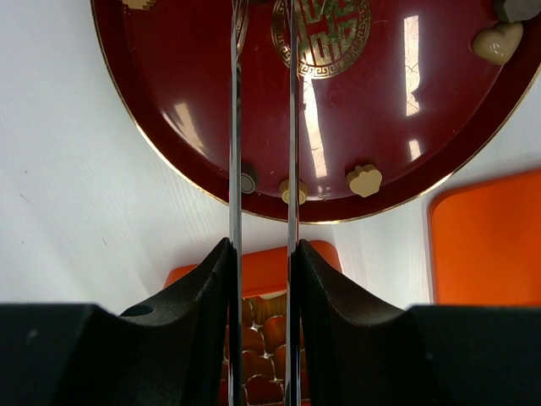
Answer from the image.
[INFO] larger camera distance the spot at pixel (x=157, y=46) or the spot at pixel (x=388, y=301): The spot at pixel (x=388, y=301).
[INFO] the spot at pixel (x=300, y=256) compared to the spot at pixel (x=161, y=228), nearer: The spot at pixel (x=300, y=256).
[INFO] the spot at pixel (x=412, y=45) z distance from camera: 24 cm.
[INFO] depth reading for the spot at pixel (x=403, y=258): 34 cm.
[INFO] depth reading for the spot at pixel (x=93, y=281): 36 cm.
